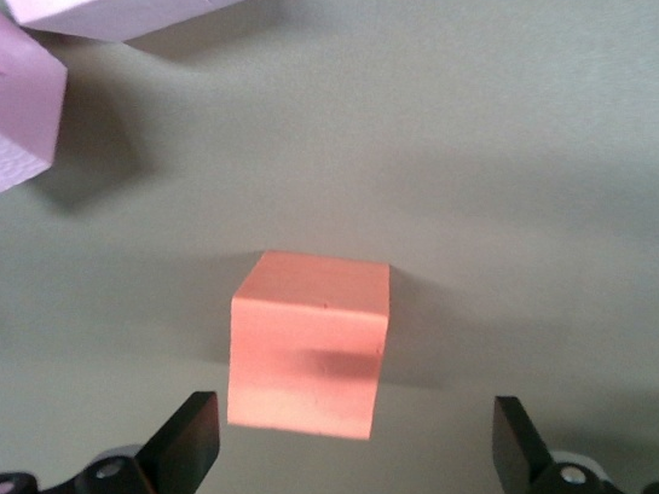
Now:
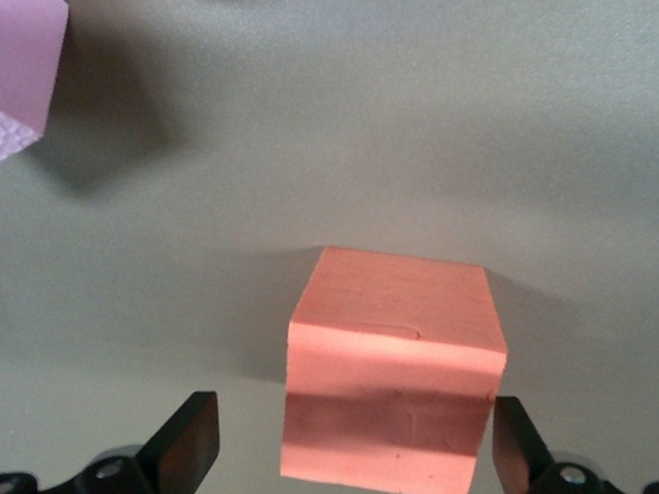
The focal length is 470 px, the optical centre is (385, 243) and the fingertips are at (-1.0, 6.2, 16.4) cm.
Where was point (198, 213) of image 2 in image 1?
[165, 225]
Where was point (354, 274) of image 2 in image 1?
[286, 268]
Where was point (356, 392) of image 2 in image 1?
[282, 350]
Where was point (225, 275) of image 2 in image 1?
[186, 275]
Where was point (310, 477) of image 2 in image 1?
[250, 423]
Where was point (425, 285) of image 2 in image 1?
[339, 276]
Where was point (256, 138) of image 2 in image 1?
[211, 167]
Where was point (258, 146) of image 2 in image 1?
[212, 173]
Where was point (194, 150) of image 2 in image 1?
[162, 176]
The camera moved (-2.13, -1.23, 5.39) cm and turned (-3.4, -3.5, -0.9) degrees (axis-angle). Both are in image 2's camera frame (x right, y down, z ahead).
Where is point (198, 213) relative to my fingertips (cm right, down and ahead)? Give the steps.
Same point in image 1: (165, 225)
Lens distortion: small
Corrected for the turn = (165, 225) rotated by (3.4, 3.5, 0.9) degrees = (199, 195)
Disparity in y = 195 - 213 = -18 px
Pixels from centre = 195 - 243 = -48 px
Depth = (focal length * move down - pixels from centre * move ahead) / disparity = (470 * (-1.23) - (-48) * 5.39) / (-18) = (-578.1 - (-258.72)) / (-18) = -319.38 / (-18) = 17.7 cm
Right of the camera = (x - centre x) * depth / focal length = (198 - 385) * 17.7 / 470 = -7.0 cm
Down from the camera = (y - centre y) * depth / focal length = (213 - 243) * 17.7 / 470 = -1.1 cm
Offset = (right, down, depth) - fingertips = (-7.0, -1.1, 17.7) - (-1.0, 6.2, 16.4) = (-6.0, -7.3, 1.3) cm
Between the fingers? no
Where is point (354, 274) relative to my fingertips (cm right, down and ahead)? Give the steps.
Same point in image 1: (286, 268)
Lens distortion: small
Corrected for the turn = (286, 268) rotated by (3.4, 3.5, 0.9) degrees = (316, 239)
Disparity in x = 316 - 354 = -38 px
Pixels from centre = 316 - 385 = -69 px
Depth = (focal length * move right - pixels from centre * move ahead) / disparity = (470 * (-2.13) - (-69) * 5.39) / (-38) = (-1001.1 - (-371.91)) / (-38) = -629.19 / (-38) = 16.6 cm
Right of the camera = (x - centre x) * depth / focal length = (354 - 385) * 16.6 / 470 = -1.1 cm
Down from the camera = (y - centre y) * depth / focal length = (274 - 243) * 16.6 / 470 = 1.1 cm
Offset = (right, down, depth) - fingertips = (-1.1, 1.1, 16.6) - (-1.0, 6.2, 16.4) = (-0.1, -5.1, 0.2) cm
Between the fingers? no
